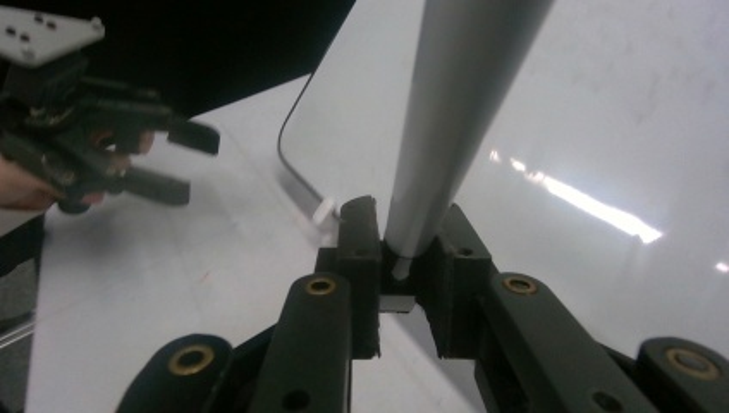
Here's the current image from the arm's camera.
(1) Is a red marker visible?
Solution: no
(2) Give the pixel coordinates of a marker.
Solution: x=456, y=110
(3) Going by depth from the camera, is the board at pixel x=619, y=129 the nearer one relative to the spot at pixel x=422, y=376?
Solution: yes
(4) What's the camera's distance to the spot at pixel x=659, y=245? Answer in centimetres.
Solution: 14.4 centimetres or so.
